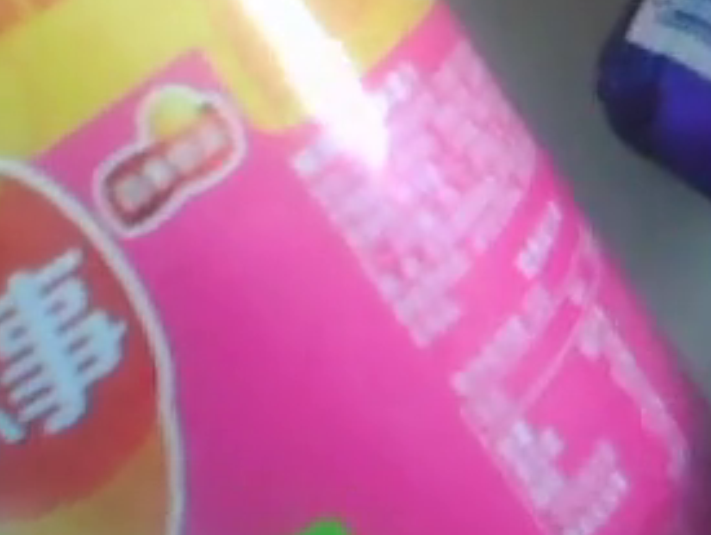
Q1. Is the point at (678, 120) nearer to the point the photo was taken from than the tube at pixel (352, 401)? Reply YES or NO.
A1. NO

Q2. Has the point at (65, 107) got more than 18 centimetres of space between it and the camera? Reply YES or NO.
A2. NO

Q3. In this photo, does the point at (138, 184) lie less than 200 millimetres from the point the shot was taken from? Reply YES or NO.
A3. YES

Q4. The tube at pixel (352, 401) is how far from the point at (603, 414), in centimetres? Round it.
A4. Roughly 2 centimetres.

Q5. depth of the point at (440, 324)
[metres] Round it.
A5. Maybe 0.09 metres.

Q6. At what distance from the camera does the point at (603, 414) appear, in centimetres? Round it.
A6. I'd estimate 9 centimetres.

